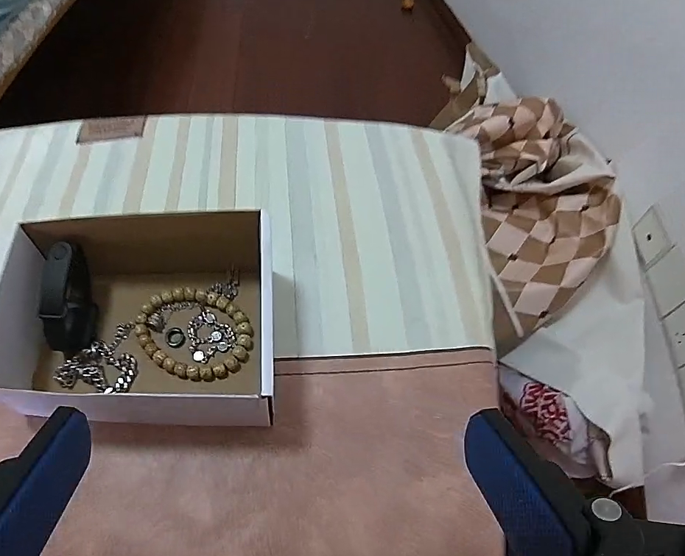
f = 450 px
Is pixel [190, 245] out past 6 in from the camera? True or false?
True.

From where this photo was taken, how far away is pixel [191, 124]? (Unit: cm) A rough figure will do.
I'd say 41 cm.

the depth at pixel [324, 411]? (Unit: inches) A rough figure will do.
It's roughly 11 in from the lens.

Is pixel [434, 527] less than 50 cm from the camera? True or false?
True.

